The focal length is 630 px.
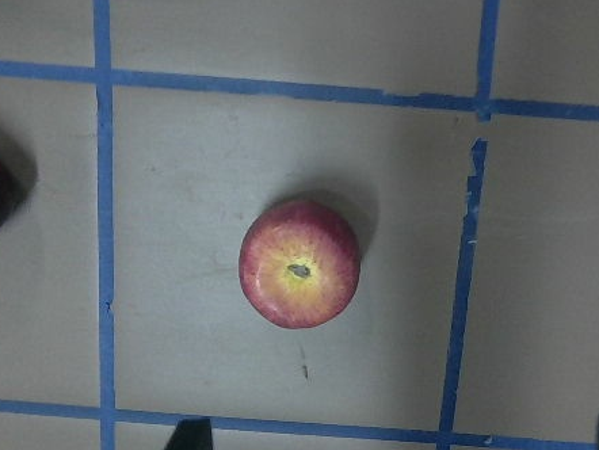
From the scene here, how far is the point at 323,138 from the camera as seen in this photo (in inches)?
15.88

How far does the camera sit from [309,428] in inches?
18.05

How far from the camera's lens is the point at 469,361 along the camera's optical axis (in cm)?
43.5

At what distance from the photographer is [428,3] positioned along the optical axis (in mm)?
375

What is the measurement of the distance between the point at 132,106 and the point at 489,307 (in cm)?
27.1

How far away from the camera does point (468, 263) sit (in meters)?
0.417

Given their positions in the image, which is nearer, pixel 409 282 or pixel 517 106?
pixel 517 106

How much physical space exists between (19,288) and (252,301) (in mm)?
181

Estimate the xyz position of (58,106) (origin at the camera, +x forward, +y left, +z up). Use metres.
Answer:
(0.413, 0.153, 0.076)

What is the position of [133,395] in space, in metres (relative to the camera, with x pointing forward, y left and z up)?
(0.463, 0.117, -0.121)

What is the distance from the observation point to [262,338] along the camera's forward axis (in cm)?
44.4

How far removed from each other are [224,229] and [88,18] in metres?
0.156

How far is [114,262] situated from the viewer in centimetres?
43.8

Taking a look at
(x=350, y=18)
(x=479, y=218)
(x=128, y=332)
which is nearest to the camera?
(x=350, y=18)

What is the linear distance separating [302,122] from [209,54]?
2.81 inches

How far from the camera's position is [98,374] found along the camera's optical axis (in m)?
0.461

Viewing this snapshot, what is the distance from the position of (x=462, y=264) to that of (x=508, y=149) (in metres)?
0.083

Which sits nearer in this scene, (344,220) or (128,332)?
(344,220)

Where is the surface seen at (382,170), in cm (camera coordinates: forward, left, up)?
(40.5, -5.4, 3.6)

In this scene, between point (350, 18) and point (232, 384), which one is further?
point (232, 384)

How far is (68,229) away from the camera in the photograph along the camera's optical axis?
43.5 cm

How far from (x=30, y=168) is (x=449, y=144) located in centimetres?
27.3

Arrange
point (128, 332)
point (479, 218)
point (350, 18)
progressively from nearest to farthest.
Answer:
point (350, 18) < point (479, 218) < point (128, 332)
